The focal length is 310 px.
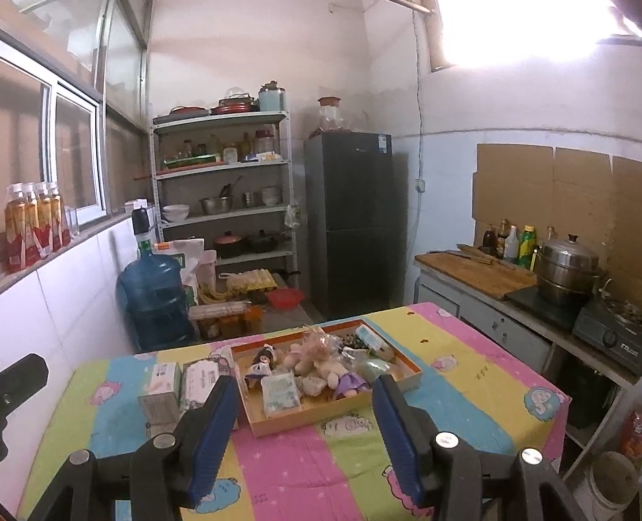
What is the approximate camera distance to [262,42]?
85.01 inches

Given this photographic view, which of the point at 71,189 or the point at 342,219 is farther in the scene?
the point at 342,219

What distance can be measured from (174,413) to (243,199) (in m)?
2.143

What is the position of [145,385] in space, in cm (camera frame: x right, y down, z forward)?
(-28.3, 19.4, 40.2)

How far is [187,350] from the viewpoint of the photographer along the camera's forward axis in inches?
24.75

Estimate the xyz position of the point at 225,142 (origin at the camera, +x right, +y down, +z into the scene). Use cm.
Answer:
(-75.9, -98.8, 228.2)

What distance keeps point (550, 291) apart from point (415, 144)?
165.2 cm

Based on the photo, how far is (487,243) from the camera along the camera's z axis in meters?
1.595

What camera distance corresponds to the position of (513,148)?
1.357m

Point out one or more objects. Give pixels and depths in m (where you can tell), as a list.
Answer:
- pale green tissue pack (280,391): 0.436 m
- orange-rimmed cardboard tray (414,367): 0.501 m
- blue-white pack (368,337): 0.553 m
- steamer pot (561,269): 0.836 m
- bucket (611,487)
- colourful tablecloth (291,480): 0.313 m

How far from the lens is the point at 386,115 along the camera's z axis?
2.461 metres

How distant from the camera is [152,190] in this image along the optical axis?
2.006 meters

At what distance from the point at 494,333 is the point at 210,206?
1.997 m

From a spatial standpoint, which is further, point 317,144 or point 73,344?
point 317,144

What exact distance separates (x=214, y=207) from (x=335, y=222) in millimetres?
903

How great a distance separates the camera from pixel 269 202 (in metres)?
2.440

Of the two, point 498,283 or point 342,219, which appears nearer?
point 498,283

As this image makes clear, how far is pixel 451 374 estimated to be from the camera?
0.509 metres
